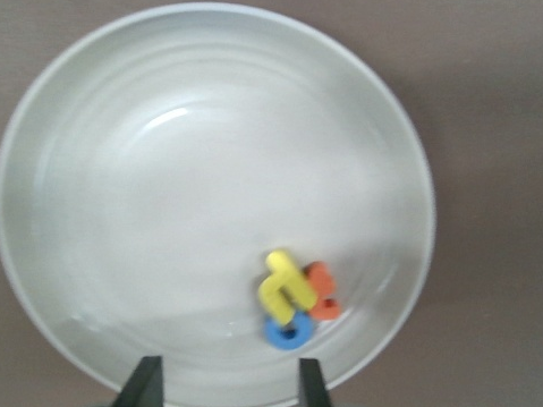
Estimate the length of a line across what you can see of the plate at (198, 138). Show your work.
Real size ~ 19.5 cm
Edges: (5, 132), (422, 283)
Size in the image = sqrt((422 - 5)**2 + (283 - 132)**2) = 443 px
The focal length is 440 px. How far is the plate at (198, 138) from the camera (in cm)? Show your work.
Depth = focal length * real size / size in the image = 440 * 19.5 / 443 = 19.4 cm
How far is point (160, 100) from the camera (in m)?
0.198
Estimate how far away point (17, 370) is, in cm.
25.8
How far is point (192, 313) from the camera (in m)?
0.235
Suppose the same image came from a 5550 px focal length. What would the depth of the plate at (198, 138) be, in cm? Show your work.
Depth = focal length * real size / size in the image = 5550 * 19.5 / 443 = 244.3 cm
